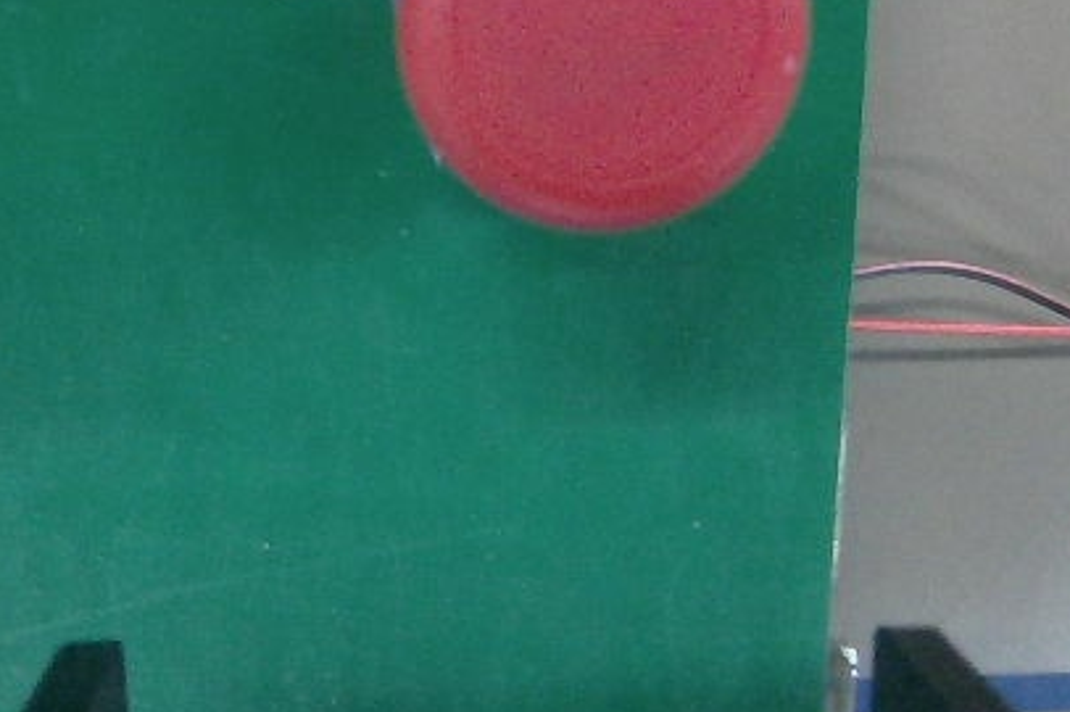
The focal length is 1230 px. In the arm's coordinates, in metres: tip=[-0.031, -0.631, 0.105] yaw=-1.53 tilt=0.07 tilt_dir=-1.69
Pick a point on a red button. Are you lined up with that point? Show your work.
Red button: at (607, 22)
Where the gripper would land: (459, 552)
Gap right in the picture ~ 0.017 m
Gap up in the picture ~ 0.082 m
Picture right, in the arm's axes = (cos(yaw), sin(yaw)) = (cos(-1.53), sin(-1.53)) = (0.041, -0.999)
Picture up, in the arm's axes = (-sin(yaw), cos(yaw)) = (0.999, 0.041)
Move = gap right * picture right + gap up * picture up = 0.017 * (0.041, -0.999) + 0.082 * (0.999, 0.041) = (0.083, -0.014) m
Goal = tip + move = (-0.031, -0.631) + (0.083, -0.014) = (0.052, -0.645) m
Distance to move = sqrt(0.083**2 + (-0.014)**2) = 0.084 m
Lined up (within 0.02 m)? 0.084 >= 0.02, so no
